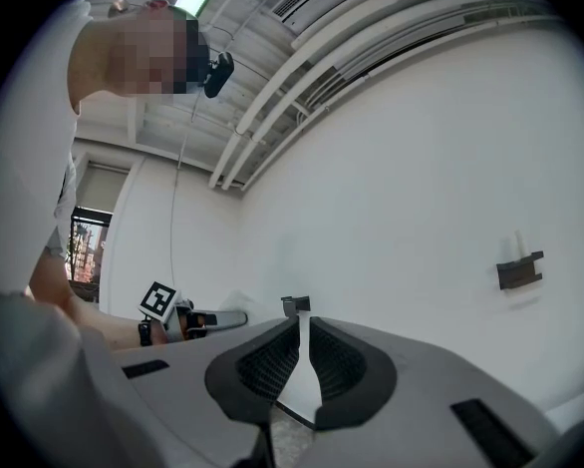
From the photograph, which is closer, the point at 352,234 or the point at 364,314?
the point at 364,314

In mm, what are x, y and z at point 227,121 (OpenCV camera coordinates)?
(-839, -1440, 1615)

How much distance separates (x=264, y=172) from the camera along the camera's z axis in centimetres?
194.6

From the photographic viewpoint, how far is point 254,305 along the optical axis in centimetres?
28.1

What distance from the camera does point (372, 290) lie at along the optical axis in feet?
2.294

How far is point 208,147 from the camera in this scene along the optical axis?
192.7 centimetres

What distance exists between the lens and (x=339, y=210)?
96.2cm

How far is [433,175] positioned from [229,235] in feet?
7.545

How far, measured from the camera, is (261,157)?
2.251 meters

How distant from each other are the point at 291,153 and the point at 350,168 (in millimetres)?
840

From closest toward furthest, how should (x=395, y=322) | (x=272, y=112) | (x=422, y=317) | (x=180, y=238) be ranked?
(x=422, y=317) → (x=395, y=322) → (x=272, y=112) → (x=180, y=238)

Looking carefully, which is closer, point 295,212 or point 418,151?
point 418,151

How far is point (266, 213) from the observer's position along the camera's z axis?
5.540 ft

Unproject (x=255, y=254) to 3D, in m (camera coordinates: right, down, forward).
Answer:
(-0.423, 0.241, 1.710)

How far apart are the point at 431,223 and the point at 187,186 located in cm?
268.7

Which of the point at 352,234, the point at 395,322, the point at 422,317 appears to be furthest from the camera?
the point at 352,234

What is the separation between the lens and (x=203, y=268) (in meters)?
1.774

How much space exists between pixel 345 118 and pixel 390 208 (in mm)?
918

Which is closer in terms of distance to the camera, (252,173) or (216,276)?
(216,276)

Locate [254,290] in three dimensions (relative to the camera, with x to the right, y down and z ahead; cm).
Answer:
(-42.8, 63.8, 161.0)

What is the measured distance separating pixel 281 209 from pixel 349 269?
0.910 metres

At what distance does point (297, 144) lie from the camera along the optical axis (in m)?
1.493

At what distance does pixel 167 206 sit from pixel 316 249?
2.016 m
